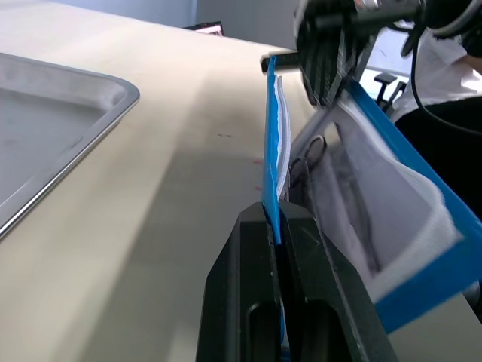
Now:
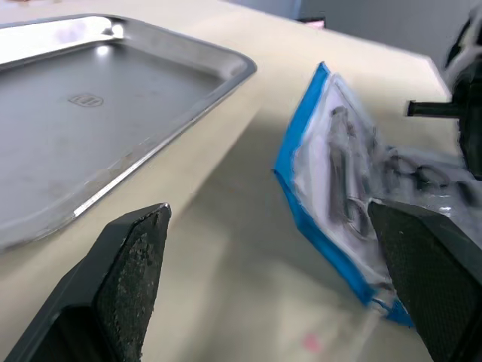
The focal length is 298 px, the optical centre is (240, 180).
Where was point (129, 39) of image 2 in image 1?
out of view
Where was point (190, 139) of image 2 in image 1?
[58, 200]
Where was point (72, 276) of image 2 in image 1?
on the gripper
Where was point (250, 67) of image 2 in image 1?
[131, 93]
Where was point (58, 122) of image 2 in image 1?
out of view
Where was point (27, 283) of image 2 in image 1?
out of view
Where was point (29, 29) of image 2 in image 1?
out of view
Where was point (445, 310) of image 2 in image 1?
on the gripper
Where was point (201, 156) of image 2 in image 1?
[73, 220]
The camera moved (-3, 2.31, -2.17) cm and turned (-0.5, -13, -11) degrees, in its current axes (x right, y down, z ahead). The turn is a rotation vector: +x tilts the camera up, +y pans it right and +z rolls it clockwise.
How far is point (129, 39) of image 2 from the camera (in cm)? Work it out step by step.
Same point in image 1: out of view, so can't triangulate
Depth by eye ≈ 36.2 cm
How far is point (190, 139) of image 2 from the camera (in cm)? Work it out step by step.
Same point in image 1: (58, 200)
Lens distortion: small
Corrected for the turn = (58, 200) rotated by (0.5, 13, 11) degrees = (140, 170)
Shift in x = 140 - 190 = -50 px
Pixels from centre = 140 - 240 = -100 px
Depth = (focal length · move right - pixels from centre · move ahead) / shift = (298 · (-3) - (-100) · (-2.17)) / (-50) = (-894 - 217) / (-50) = -1111 / (-50) = 22.2 cm
